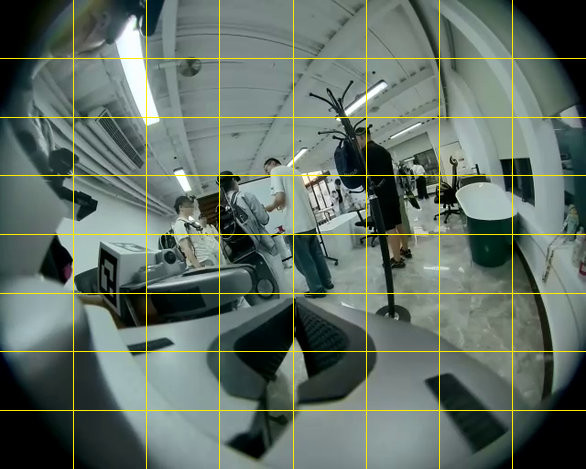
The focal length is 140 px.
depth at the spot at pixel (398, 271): 1.4 meters
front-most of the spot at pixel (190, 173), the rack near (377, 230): the rack near (377, 230)
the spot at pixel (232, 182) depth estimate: 1.2 meters
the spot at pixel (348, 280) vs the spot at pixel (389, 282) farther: the spot at pixel (348, 280)
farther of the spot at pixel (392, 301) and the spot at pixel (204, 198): the spot at pixel (204, 198)
